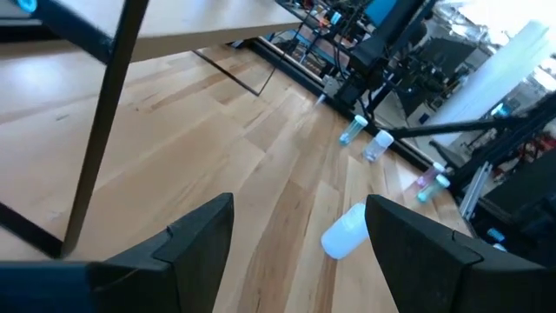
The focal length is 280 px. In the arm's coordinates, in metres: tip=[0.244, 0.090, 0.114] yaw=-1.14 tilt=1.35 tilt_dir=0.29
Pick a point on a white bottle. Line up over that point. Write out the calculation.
White bottle: at (345, 231)
Spot straight below the gripper: below the picture
Offset right in the picture ≈ 0.126 m
Offset up in the picture ≈ 0.119 m
Picture right, in the arm's axes = (cos(yaw), sin(yaw)) = (cos(-1.14), sin(-1.14)) = (0.418, -0.909)
Picture up, in the arm's axes = (-sin(yaw), cos(yaw)) = (0.909, 0.418)
Move = offset right × picture right + offset up × picture up = 0.126 × (0.418, -0.909) + 0.119 × (0.909, 0.418) = (0.161, -0.065) m
Target = tip + move = (0.244, 0.090) + (0.161, -0.065) = (0.405, 0.025) m
Distance to move = √(0.161² + (-0.065)²) = 0.174 m
Lined up before moving (within 0.02 m)? 0.174 ≥ 0.02, so no
